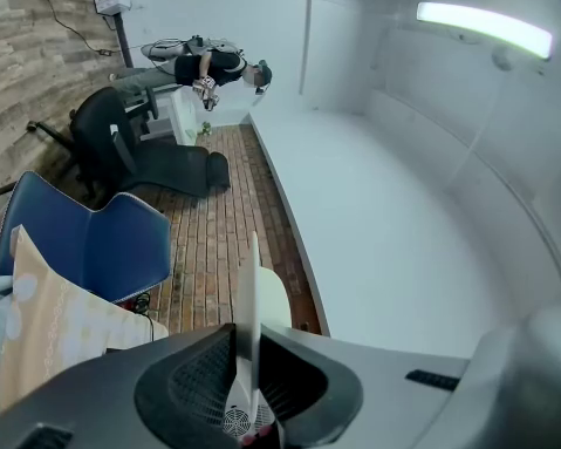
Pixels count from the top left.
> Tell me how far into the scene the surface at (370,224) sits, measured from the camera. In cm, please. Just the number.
102
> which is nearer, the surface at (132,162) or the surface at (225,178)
surface at (132,162)
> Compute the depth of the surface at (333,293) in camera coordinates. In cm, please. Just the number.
72
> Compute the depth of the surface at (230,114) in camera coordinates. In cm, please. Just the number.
208
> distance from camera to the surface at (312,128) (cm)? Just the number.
187
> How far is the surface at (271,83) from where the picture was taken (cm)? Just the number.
194
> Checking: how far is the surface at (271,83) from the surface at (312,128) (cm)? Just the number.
84
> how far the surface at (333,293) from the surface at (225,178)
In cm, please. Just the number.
95
